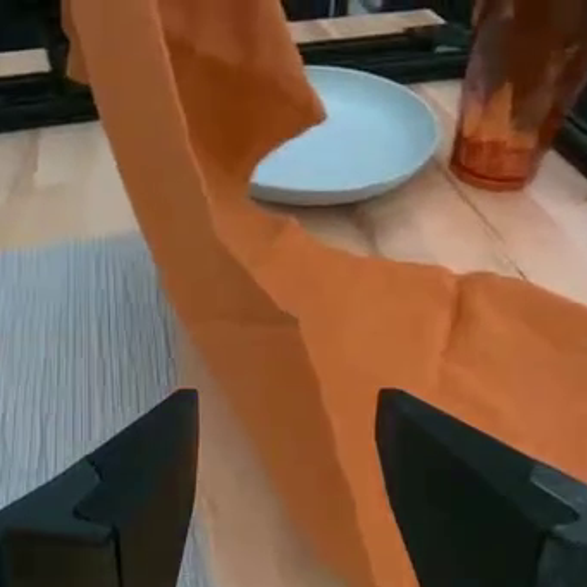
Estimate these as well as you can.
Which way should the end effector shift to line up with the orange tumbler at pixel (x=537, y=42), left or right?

right

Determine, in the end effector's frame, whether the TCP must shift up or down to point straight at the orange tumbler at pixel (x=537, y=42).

up

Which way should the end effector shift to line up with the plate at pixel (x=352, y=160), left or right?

right

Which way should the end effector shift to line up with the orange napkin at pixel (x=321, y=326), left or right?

right

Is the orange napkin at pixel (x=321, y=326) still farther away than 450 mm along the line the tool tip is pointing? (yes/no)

no

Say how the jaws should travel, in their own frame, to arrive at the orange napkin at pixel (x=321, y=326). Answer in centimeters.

3.6 cm to the right, 5.7 cm down, 18.4 cm forward

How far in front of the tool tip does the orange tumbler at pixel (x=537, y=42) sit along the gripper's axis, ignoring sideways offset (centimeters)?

approximately 27.3 cm

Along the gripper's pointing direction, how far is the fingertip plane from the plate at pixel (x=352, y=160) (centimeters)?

approximately 35.1 cm

